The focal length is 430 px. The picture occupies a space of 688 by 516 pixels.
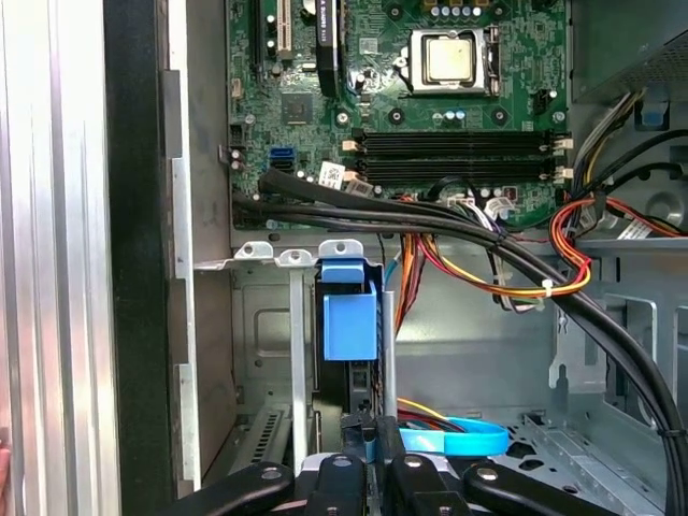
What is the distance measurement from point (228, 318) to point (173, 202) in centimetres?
16.6

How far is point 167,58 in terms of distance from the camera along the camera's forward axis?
6.03 inches

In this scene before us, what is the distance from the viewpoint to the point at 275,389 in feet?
1.060

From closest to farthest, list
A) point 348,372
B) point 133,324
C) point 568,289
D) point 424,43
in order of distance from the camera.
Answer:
point 133,324 < point 348,372 < point 568,289 < point 424,43

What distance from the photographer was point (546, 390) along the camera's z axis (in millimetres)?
331

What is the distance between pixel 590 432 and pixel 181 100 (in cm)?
32.1

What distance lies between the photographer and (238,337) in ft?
1.054

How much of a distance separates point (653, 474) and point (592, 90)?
0.246 metres

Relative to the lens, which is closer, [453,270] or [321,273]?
[321,273]

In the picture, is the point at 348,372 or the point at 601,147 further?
the point at 601,147

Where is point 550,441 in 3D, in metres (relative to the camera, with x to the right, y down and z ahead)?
(0.138, 0.119, 0.282)

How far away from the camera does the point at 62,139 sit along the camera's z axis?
12.56 inches

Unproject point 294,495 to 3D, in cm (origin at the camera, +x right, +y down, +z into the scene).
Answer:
(-1.2, 5.6, 10.2)

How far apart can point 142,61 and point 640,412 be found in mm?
361

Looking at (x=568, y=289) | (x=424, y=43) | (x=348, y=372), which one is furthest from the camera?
(x=424, y=43)

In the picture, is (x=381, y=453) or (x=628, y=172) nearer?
(x=381, y=453)

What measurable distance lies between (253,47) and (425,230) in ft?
0.598

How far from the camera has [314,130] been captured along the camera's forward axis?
0.999ft

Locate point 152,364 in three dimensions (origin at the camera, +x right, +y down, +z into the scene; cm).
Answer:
(-6.9, 3.6, 15.1)

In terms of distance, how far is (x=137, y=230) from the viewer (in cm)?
14.9

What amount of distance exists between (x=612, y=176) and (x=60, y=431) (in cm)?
45.7

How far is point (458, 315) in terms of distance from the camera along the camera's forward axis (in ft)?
1.078

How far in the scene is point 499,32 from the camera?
0.305 meters
